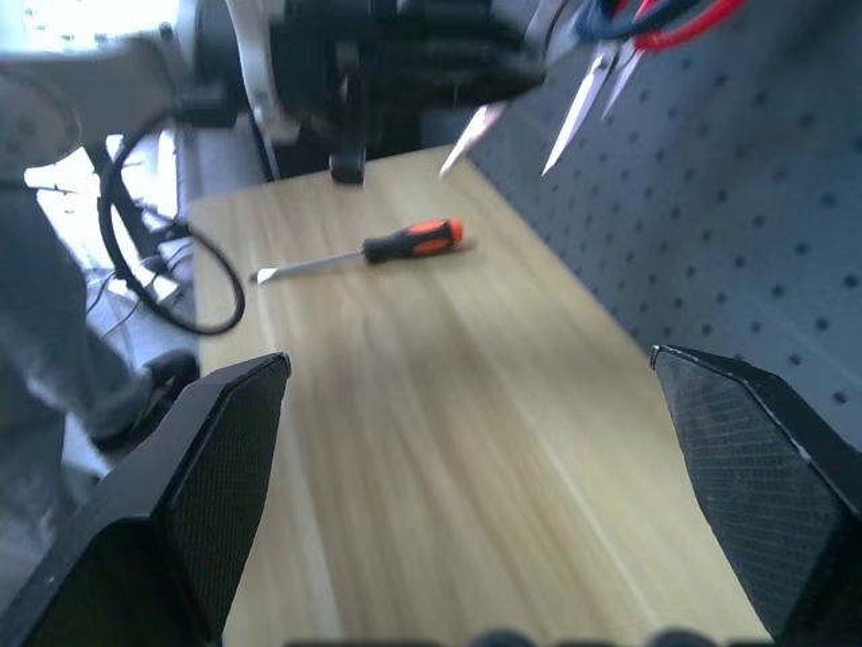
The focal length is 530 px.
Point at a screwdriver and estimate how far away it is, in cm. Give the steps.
Location: (435, 236)
Edges: (252, 274), (462, 231)
Apparent size = √((462 − 252)² + (274 − 231)²) = 214 px
True size ≈ 18.8 cm
Depth = focal length × true size ÷ apparent size = 530 × 18.8 ÷ 214 = 46.6 cm
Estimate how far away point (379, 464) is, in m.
0.322
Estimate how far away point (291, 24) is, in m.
0.212
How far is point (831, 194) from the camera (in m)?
0.222
